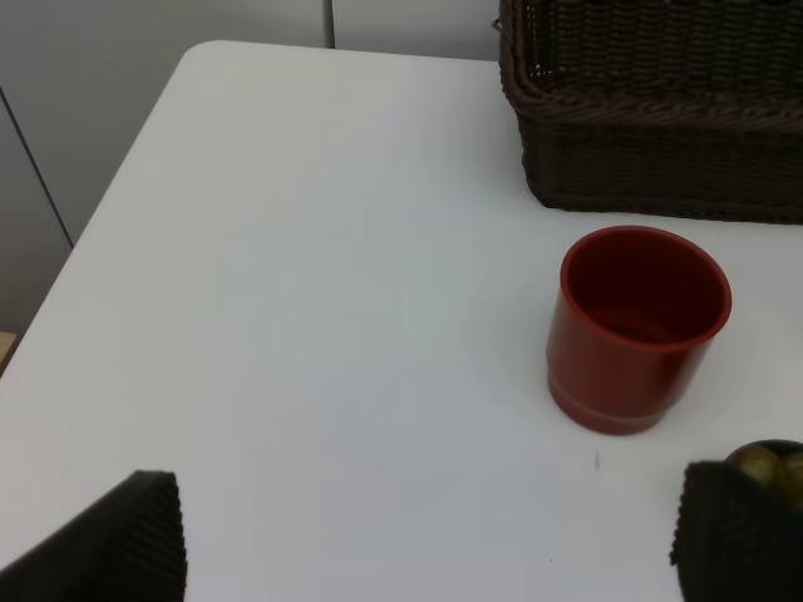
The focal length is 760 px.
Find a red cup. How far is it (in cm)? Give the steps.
Position in the image: (643, 307)
Endpoints: (569, 415), (677, 236)
Apparent size = √((677 - 569)² + (415 - 236)²) = 209 px
True size ≈ 10.9 cm
Distance = focal length · true size / apparent size = 760 · 10.9 / 209 = 39.6 cm
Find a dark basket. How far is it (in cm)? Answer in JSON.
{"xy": [656, 105], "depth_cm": 43.4}
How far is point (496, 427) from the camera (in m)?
0.41
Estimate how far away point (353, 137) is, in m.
0.56
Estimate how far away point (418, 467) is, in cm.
39.4
